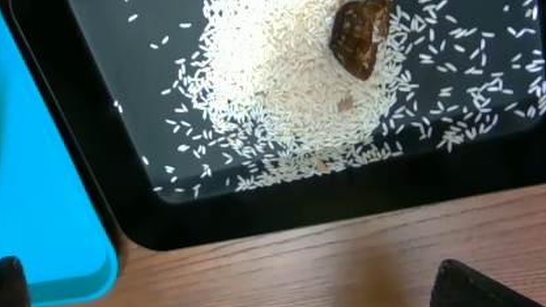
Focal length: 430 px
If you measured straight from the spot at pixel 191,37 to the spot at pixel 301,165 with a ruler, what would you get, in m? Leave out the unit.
0.106
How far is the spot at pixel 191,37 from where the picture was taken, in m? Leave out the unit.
0.245
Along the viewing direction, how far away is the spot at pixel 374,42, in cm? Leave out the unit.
22.5
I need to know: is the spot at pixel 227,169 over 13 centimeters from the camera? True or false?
True
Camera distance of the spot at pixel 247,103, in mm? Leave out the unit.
261
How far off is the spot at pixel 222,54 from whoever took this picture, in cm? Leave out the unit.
24.8
